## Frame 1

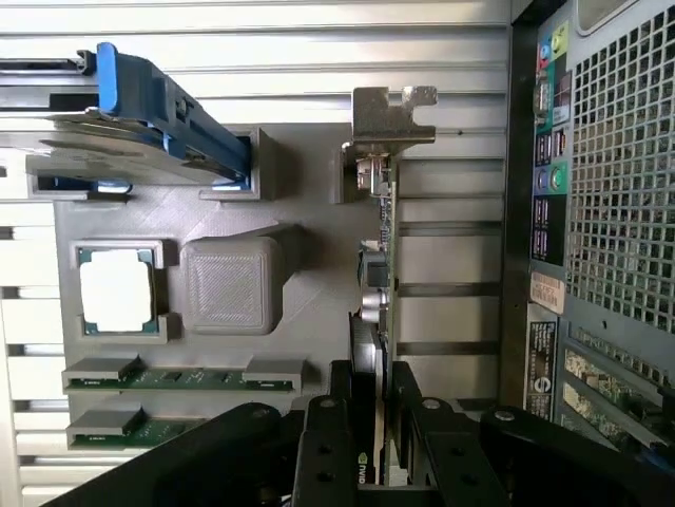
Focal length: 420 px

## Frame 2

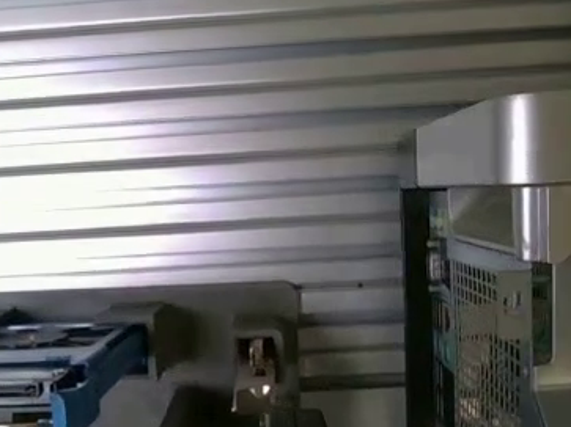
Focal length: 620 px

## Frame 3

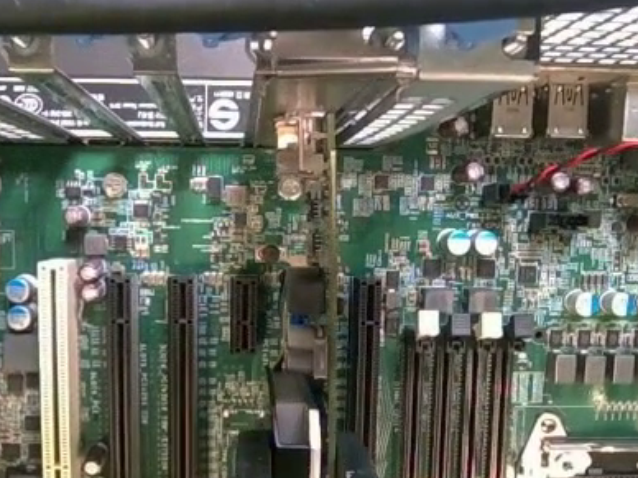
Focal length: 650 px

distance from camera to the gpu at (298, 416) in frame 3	5.6 inches
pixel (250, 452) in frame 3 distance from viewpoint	5.4 inches
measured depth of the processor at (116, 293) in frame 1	9.9 inches
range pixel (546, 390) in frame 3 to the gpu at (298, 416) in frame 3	4.9 inches
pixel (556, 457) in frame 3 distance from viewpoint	9.1 inches
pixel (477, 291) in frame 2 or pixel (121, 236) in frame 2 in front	pixel (477, 291) in frame 2
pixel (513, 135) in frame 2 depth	8.1 inches
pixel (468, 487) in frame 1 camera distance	2.8 inches
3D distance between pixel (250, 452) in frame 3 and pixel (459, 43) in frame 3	3.6 inches
